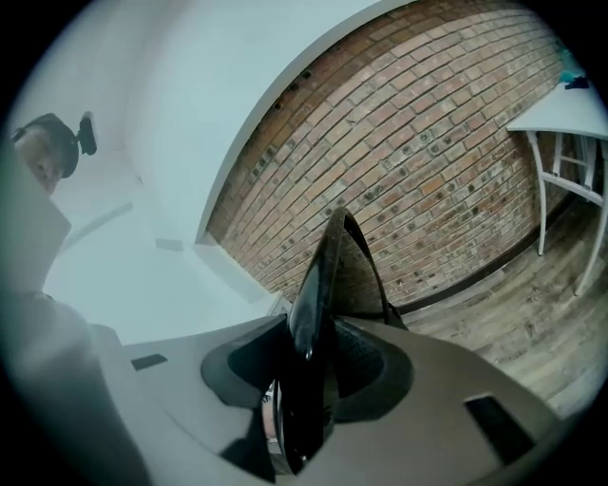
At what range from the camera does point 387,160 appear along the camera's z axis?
0.472 m

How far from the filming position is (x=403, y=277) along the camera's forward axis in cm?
71.2

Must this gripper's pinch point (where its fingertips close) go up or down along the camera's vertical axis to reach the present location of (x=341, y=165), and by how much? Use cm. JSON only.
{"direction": "up", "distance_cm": 38.7}

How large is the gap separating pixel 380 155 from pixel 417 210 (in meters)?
0.281

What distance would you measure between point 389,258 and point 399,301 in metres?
0.366

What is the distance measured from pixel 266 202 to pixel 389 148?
629mm

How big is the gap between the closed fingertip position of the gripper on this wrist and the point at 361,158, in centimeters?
60.8

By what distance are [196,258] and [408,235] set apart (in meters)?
1.371

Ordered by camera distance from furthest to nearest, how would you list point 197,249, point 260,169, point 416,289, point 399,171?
1. point 197,249
2. point 416,289
3. point 260,169
4. point 399,171

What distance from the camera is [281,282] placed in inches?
41.17

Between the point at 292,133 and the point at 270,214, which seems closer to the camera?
the point at 292,133

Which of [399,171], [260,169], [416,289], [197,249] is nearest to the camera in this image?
[399,171]

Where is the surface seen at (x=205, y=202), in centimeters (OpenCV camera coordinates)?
(-56.3, -24.3, 68.2)

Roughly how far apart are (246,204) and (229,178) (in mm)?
183

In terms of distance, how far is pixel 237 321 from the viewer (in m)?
0.879

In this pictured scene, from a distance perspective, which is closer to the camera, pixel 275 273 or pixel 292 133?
pixel 292 133

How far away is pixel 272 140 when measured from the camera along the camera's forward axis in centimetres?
55.8

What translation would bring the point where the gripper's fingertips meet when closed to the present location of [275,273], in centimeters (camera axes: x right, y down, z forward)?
(-22.0, 14.7, 91.1)

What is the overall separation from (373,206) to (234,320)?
1156 millimetres

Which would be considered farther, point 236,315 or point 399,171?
point 236,315

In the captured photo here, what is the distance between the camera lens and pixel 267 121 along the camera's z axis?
514 millimetres

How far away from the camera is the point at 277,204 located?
72.4cm

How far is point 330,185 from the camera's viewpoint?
59.6 cm

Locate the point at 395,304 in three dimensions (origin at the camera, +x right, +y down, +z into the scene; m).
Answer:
(0.586, 0.385, 0.830)

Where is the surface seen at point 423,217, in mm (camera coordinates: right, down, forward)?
(512, -126, 528)

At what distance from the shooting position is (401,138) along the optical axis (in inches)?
16.11

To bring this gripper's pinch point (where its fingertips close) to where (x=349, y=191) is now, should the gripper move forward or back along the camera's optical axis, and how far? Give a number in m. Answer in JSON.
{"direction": "forward", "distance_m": 0.477}
